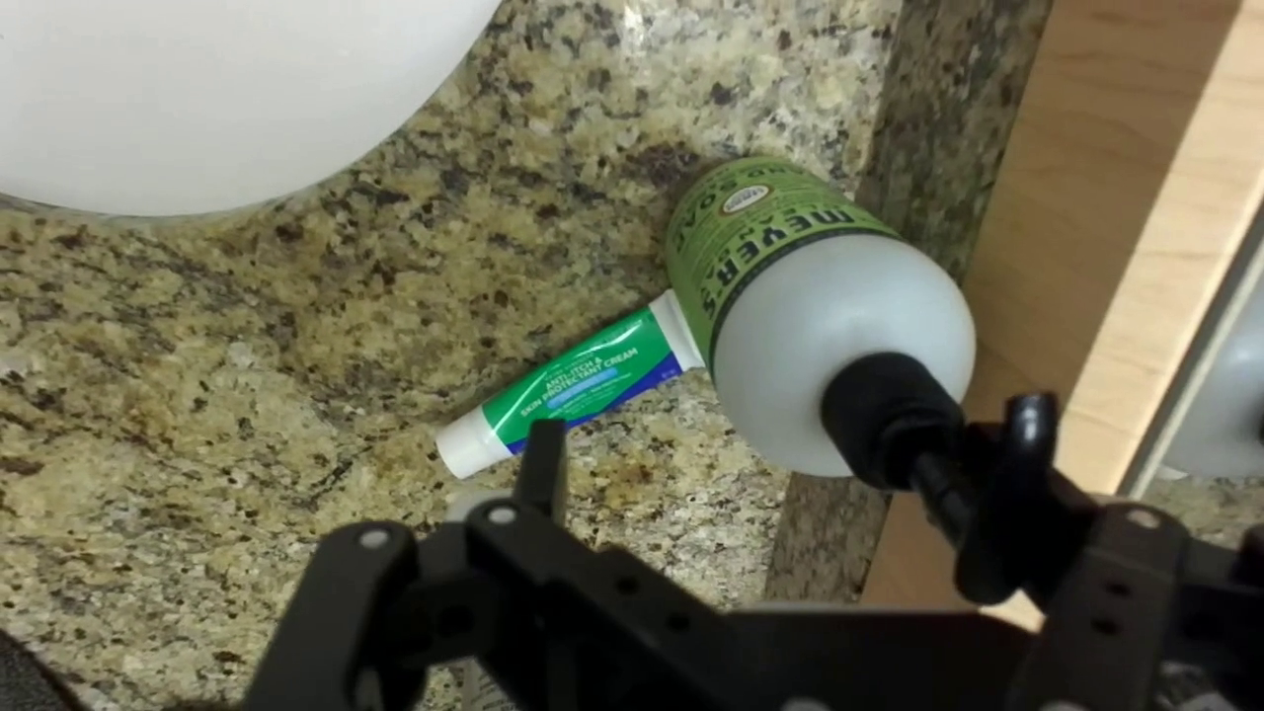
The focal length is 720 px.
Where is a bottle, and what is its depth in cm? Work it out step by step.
Location: (810, 294)
Endpoints: (709, 371), (900, 240)
Size in pixels = √((900 − 709)² + (371 − 240)²) = 232 px
Physical size ≈ 5.7 cm
Depth = focal length × physical size / size in pixels = 720 × 5.7 / 232 = 17.7 cm
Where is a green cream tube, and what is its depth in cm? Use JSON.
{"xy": [643, 352], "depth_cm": 29.3}
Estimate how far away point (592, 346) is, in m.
0.29
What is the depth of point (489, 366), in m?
0.30
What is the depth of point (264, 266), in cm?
26.9
